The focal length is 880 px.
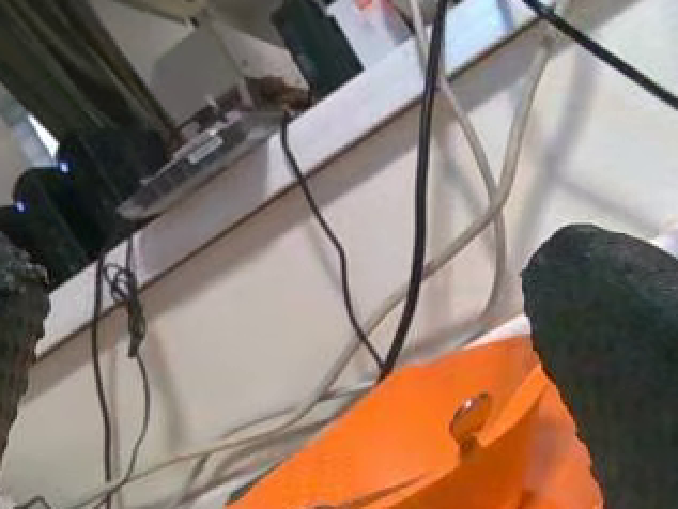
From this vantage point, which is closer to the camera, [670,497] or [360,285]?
[670,497]

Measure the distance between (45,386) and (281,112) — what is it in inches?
12.27

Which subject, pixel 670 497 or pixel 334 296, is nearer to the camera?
pixel 670 497

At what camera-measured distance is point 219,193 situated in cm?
63.4

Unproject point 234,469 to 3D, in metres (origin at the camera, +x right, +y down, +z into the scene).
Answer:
(-0.084, 0.170, 0.685)

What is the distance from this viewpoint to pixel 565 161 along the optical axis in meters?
0.62

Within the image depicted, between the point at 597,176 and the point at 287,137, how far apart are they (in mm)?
214

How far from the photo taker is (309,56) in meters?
0.68

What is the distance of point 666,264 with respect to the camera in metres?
0.09

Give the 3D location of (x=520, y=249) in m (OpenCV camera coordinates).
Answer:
(0.126, -0.004, 0.631)

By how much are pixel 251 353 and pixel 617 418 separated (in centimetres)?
60.0

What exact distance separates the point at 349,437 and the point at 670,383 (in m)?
0.46

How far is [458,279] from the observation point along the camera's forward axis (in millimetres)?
641

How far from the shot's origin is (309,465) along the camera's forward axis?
519mm

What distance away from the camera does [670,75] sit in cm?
59.7

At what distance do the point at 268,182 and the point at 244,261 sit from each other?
0.237 ft

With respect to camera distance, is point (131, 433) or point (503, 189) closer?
point (503, 189)

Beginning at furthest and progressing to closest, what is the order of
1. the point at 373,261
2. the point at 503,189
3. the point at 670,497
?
the point at 373,261
the point at 503,189
the point at 670,497

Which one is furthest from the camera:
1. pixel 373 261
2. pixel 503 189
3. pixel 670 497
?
pixel 373 261

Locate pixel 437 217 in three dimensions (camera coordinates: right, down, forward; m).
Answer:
(0.069, -0.027, 0.633)

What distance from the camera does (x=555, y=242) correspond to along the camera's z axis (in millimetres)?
105

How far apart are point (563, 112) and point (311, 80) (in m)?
0.19

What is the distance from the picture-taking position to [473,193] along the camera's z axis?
2.062 ft
